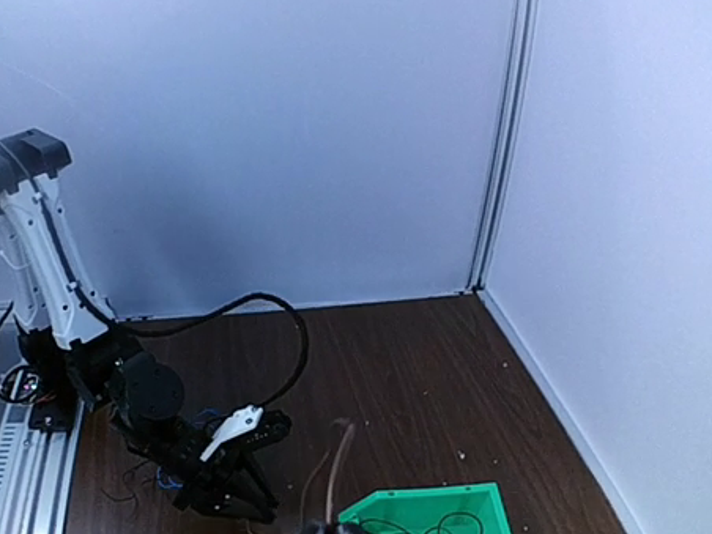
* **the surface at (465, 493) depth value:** 558 millimetres.
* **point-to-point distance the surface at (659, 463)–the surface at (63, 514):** 756 millimetres.
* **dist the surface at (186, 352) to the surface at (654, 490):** 725 millimetres.
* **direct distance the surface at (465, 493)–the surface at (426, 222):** 542 millimetres.
